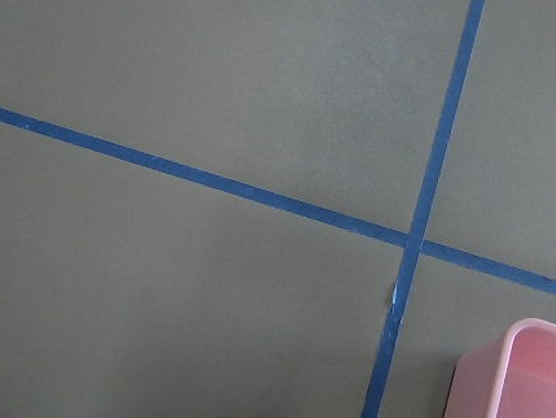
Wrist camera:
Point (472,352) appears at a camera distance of 36 cm.
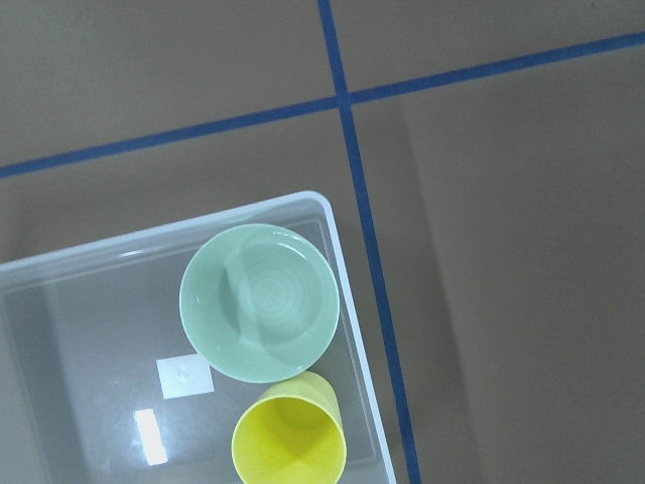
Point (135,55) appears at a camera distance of 39 cm.
